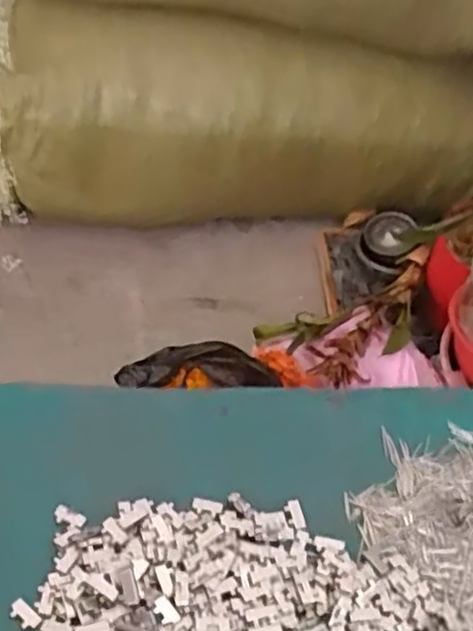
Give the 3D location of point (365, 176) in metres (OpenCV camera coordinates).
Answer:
(0.252, -0.262, 1.454)

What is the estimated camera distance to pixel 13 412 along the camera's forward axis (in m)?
0.404

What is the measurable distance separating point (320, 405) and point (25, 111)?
106.7 centimetres

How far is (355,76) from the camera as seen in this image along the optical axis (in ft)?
4.356

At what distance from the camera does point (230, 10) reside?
1270mm

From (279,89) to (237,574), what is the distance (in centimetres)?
113.5

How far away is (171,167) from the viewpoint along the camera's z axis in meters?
1.392

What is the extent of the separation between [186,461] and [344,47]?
1.040m

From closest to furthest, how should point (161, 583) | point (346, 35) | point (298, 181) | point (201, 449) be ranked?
point (161, 583)
point (201, 449)
point (346, 35)
point (298, 181)

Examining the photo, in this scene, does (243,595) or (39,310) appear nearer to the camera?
(243,595)

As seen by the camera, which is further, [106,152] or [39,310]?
[39,310]

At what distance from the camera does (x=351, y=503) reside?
0.403m

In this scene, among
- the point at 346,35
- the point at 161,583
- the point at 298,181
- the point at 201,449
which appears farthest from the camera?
the point at 298,181

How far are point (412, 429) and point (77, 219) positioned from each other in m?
1.215

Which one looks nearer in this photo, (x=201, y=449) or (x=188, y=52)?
(x=201, y=449)

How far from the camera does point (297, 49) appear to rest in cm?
131.7

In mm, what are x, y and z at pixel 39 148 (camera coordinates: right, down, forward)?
(-364, -297, 1332)

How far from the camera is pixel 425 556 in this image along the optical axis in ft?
1.245

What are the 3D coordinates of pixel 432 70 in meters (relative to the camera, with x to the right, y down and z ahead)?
(0.342, -0.416, 1.345)

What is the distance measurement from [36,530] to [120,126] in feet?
3.783

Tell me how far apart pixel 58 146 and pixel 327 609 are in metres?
1.149

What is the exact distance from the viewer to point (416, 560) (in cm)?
37.9

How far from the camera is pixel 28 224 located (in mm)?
1532
